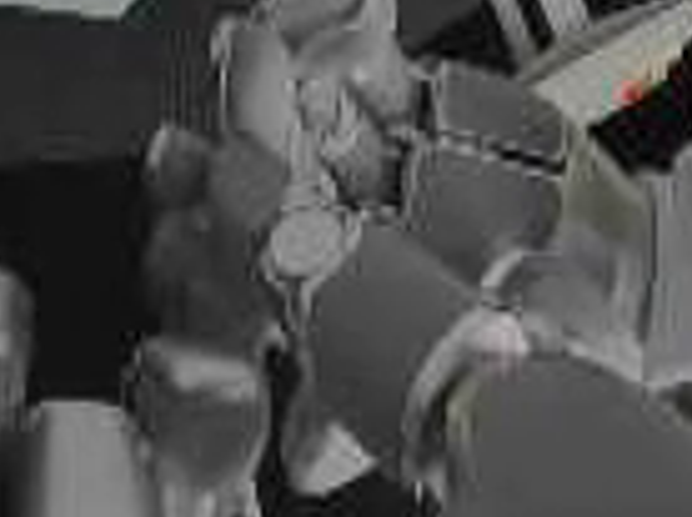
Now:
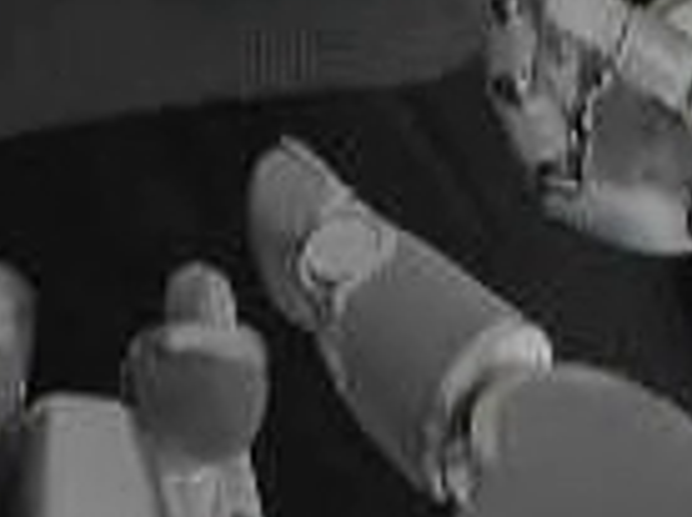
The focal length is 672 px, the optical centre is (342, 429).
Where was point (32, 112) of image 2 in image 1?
out of view
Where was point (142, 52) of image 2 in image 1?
out of view
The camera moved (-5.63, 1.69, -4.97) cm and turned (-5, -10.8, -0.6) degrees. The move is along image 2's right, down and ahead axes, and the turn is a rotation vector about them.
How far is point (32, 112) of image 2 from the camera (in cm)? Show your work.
Match in image 1: out of view, so can't triangulate
Depth ≈ 33.8 cm
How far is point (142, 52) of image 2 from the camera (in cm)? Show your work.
Match in image 1: out of view, so can't triangulate
Depth ≈ 35.2 cm
